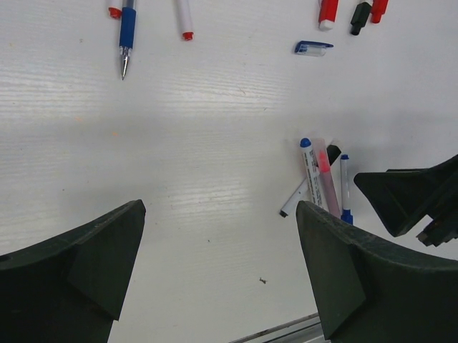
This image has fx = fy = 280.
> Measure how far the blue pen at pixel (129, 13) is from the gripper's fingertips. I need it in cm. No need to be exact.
Roughly 17 cm
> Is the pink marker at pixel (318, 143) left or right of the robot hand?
Right
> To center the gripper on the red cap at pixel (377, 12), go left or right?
Right
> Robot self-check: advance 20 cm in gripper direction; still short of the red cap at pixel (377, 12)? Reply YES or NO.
YES
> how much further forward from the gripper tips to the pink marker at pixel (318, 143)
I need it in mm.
Roughly 147 mm
